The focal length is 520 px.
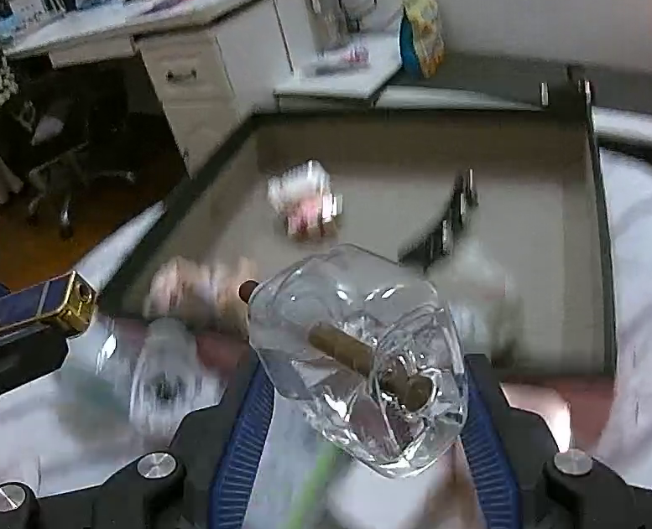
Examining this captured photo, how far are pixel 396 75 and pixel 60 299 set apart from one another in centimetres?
128.6

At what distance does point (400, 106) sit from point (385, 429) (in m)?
0.33

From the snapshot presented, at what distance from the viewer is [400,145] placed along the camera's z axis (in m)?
0.41

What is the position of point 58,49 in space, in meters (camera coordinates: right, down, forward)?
(-0.926, -0.714, 1.489)

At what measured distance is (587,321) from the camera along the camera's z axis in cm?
25.3

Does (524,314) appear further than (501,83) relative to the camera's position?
No

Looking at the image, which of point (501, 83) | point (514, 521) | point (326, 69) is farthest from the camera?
point (326, 69)

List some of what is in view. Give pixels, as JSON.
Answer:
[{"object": "clear glass bottle", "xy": [362, 369]}]

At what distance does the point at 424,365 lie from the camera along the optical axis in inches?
4.01

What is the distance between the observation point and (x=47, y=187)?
1.99 metres

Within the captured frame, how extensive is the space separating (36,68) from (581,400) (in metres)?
2.15

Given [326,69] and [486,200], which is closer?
[486,200]

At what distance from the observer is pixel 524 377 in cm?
19.4

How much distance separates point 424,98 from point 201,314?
1.04 meters

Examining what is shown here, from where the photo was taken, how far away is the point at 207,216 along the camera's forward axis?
38.7 centimetres

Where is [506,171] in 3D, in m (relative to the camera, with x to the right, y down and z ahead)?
(0.138, -0.071, 0.377)

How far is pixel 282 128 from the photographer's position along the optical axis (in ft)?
1.43

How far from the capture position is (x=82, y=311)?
178 millimetres
